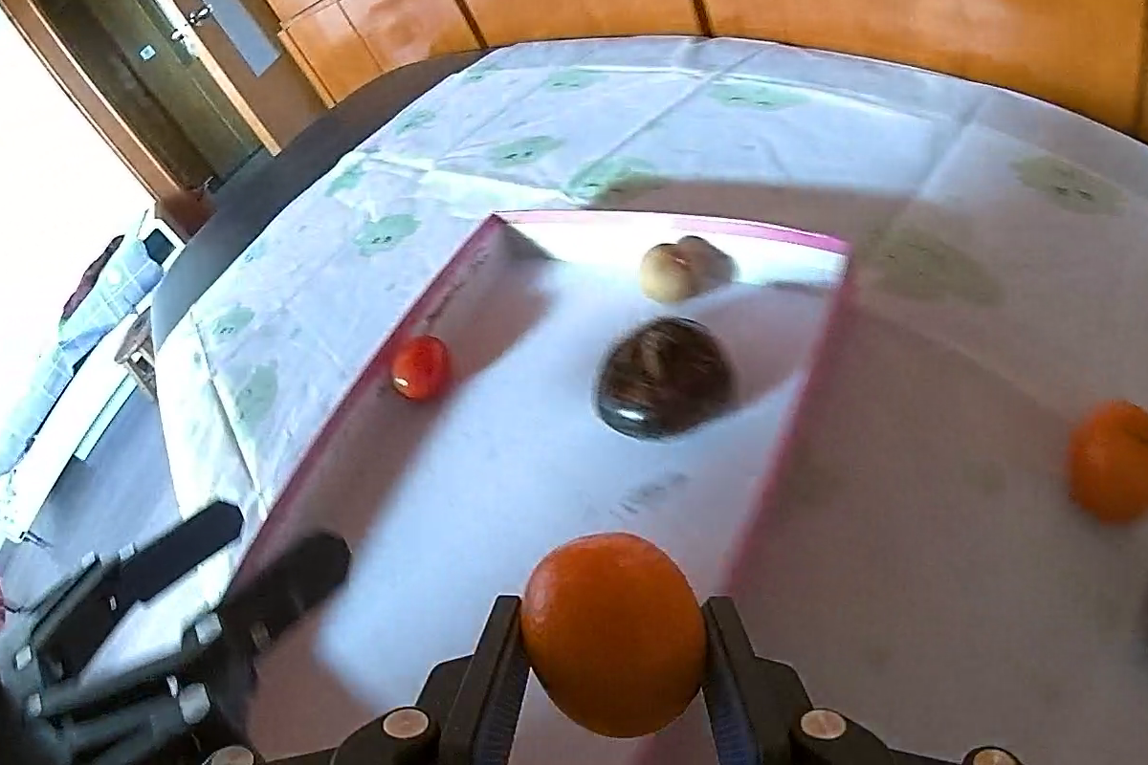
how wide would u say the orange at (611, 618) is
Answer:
About 0.033 m.
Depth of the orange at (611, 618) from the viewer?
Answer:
About 0.101 m from the camera.
